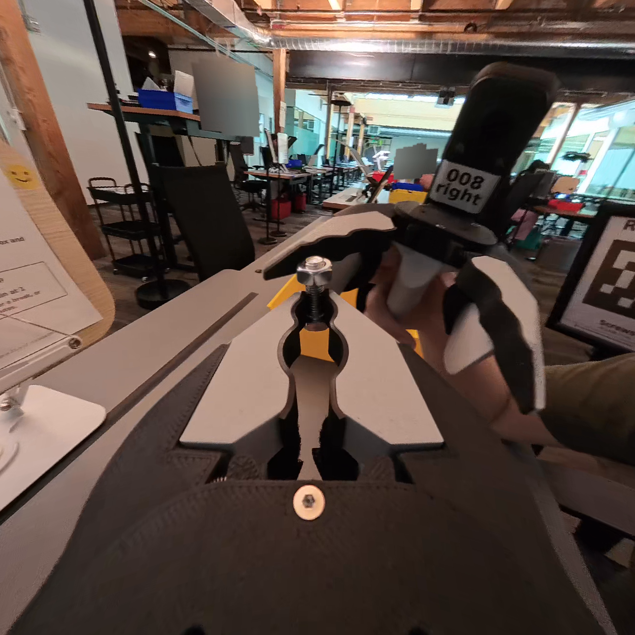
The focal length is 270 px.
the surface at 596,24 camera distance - 382 cm
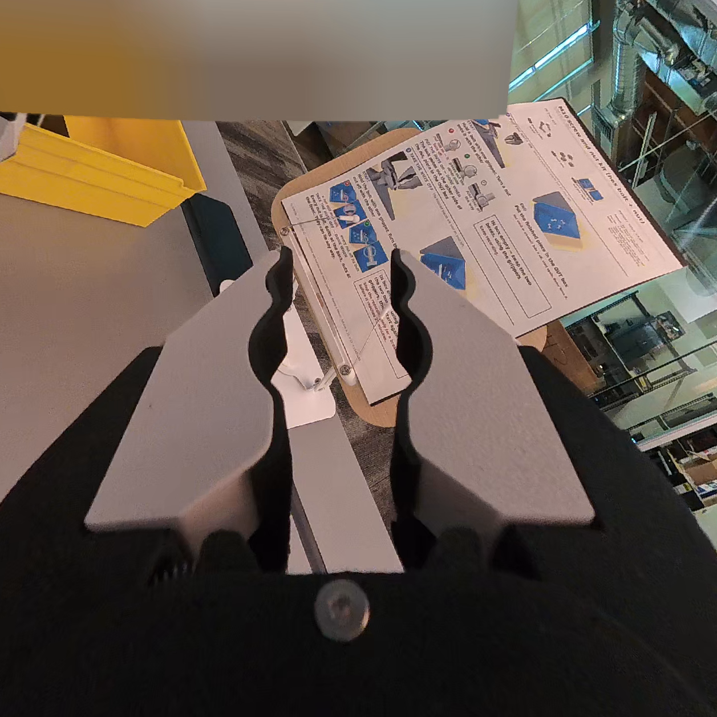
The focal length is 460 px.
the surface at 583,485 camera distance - 7 cm
